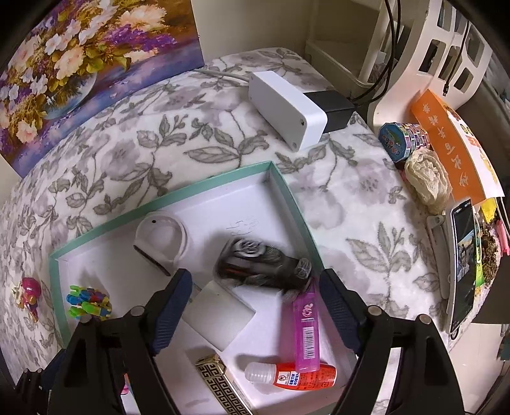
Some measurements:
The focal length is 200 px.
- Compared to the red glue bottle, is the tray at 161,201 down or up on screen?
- Up
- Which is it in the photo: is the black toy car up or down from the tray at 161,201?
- Down
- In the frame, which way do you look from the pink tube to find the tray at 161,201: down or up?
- Up
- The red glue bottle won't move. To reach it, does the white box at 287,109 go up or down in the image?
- Down
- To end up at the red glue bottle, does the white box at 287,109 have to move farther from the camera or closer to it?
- Closer
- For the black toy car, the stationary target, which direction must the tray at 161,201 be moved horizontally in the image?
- Right
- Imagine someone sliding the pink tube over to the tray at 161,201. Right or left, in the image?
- Left
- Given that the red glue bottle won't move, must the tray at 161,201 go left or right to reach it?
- Right
